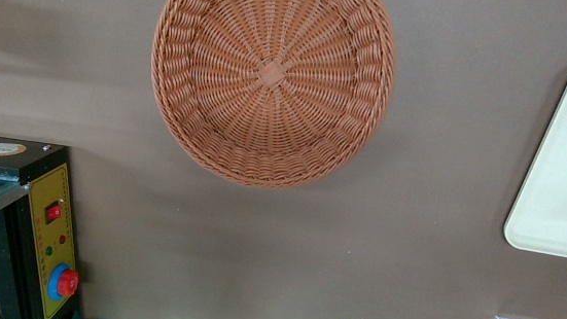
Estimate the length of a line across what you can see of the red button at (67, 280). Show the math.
Actual size ≈ 4.2 cm
Opposite edges: (64, 296), (71, 269)
Size in the image = sqrt((71 - 64)^2 + (296 - 269)^2) = 28 px
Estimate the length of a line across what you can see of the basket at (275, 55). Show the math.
Actual size ≈ 28.9 cm
Opposite edges: (152, 67), (393, 67)
Size in the image = 393 - 152 = 241 px
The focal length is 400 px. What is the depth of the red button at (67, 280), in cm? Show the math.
Distance from the camera = focal length * actual size / size in the image = 400 * 4.2 / 28 = 60.0 cm
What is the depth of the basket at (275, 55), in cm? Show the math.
Distance from the camera = focal length * actual size / size in the image = 400 * 28.9 / 241 = 48.0 cm
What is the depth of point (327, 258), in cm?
63.0
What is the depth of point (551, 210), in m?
0.56
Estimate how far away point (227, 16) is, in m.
0.51
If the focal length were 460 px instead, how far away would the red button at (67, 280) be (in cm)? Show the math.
Distance from the camera = focal length * actual size / size in the image = 460 * 4.2 / 28 = 69.0 cm
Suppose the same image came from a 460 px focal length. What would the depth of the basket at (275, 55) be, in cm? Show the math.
Distance from the camera = focal length * actual size / size in the image = 460 * 28.9 / 241 = 55.2 cm
